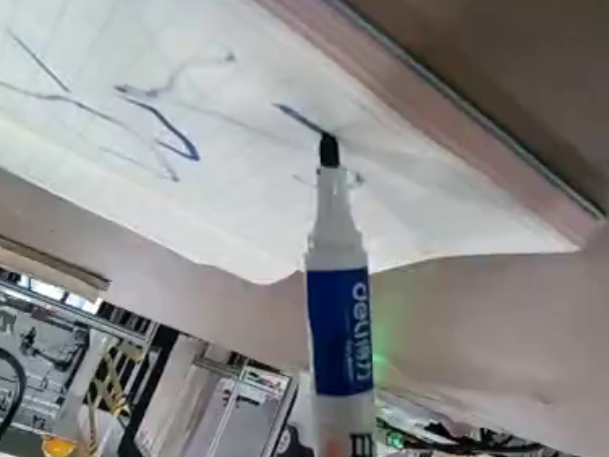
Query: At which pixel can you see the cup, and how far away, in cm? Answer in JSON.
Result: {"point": null, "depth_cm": null}
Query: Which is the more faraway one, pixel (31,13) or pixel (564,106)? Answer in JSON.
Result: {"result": "pixel (31,13)"}
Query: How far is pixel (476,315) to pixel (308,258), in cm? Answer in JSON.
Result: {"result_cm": 17.1}
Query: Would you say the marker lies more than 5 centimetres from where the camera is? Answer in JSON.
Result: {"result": true}
